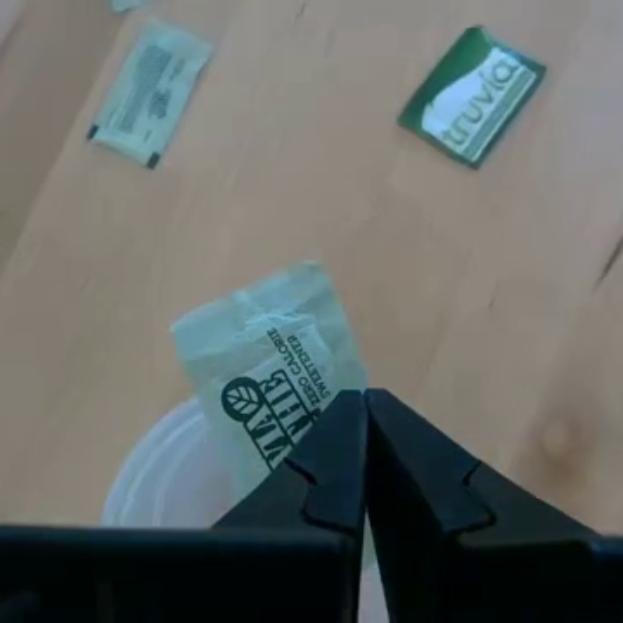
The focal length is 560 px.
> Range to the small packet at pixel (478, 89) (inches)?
9.3 inches
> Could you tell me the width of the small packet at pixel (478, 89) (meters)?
0.039 meters
